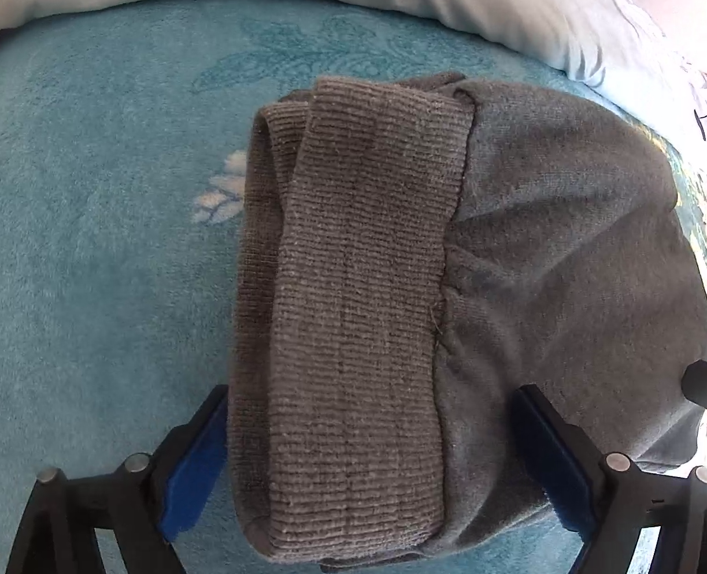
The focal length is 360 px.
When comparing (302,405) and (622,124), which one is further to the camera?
(622,124)

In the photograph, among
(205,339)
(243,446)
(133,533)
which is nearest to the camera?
(133,533)

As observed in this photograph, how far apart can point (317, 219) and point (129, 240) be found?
0.064m

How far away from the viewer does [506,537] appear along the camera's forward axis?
0.108 metres

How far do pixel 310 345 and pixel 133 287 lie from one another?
0.203 ft

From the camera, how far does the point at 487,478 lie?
0.268 ft

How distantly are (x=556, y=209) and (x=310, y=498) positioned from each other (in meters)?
0.104

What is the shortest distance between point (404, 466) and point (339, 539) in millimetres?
23

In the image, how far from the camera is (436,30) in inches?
6.33

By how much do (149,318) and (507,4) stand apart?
25.5cm

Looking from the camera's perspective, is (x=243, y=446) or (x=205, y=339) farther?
(x=205, y=339)

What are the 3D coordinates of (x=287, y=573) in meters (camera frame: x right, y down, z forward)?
(-0.023, 0.090, 0.084)

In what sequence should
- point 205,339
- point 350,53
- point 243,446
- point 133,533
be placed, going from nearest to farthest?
point 133,533 < point 243,446 < point 205,339 < point 350,53

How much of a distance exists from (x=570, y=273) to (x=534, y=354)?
3.0 cm

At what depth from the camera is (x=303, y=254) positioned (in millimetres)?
79

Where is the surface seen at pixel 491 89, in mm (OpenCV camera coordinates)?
(38, -56, 83)

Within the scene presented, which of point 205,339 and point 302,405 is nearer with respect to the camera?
point 302,405

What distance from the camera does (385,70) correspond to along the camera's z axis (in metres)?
0.139

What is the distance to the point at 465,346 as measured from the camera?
0.294 feet

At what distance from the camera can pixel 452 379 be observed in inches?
3.39

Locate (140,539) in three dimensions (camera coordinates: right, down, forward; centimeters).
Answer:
(-4.0, 4.5, 4.3)

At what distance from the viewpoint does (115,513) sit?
0.047 meters

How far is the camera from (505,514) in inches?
3.15
